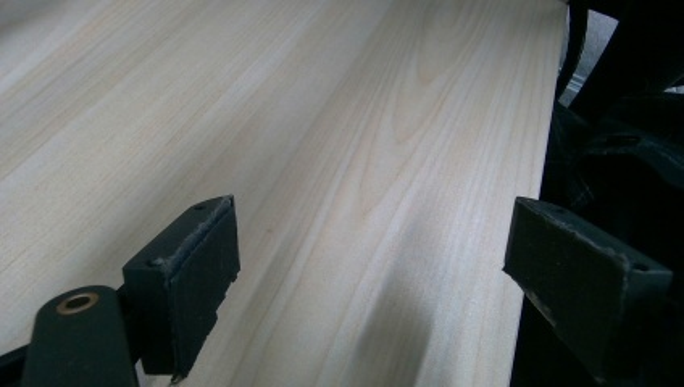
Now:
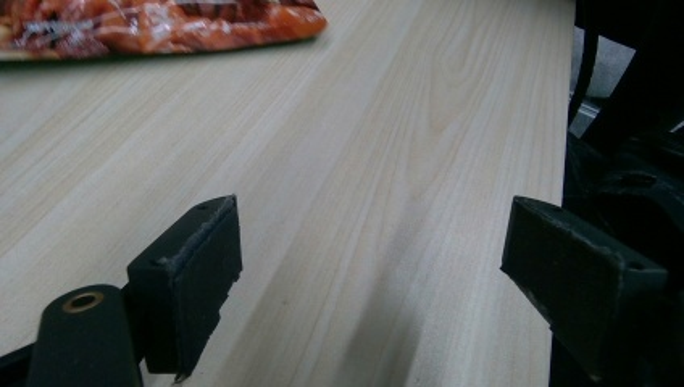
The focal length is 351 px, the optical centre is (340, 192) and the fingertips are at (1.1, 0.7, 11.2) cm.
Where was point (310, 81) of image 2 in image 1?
[302, 32]
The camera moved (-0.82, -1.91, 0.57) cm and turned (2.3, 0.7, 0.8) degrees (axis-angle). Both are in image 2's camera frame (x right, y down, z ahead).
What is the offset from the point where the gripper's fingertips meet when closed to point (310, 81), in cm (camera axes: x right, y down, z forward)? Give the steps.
Match in image 1: (302, 32)
Lens distortion: small
Corrected for the turn = (302, 32) rotated by (-2.3, -0.7, -0.8) degrees = (296, 49)
Parallax in y = 49 - 81 = -32 px
Pixels from centre = 49 - 192 = -143 px
Depth = (focal length × move down - pixels from centre × move ahead) / parallax = (351 × (-1.91) - (-143) × 0.57) / (-32) = (-670.41 - (-81.51)) / (-32) = -588.9 / (-32) = 18.4 cm
Right of the camera = (x - centre x) × depth / focal length = (310 - 340) × 18.4 / 351 = -1.6 cm
Down from the camera = (y - centre y) × depth / focal length = (81 - 192) × 18.4 / 351 = -5.8 cm
From the fingertips = (right, down, depth) - fingertips = (-1.6, -5.8, 18.4) - (1.1, 0.7, 11.2) = (-2.7, -6.5, 7.2) cm
Would the fingertips close on that exact spot? no
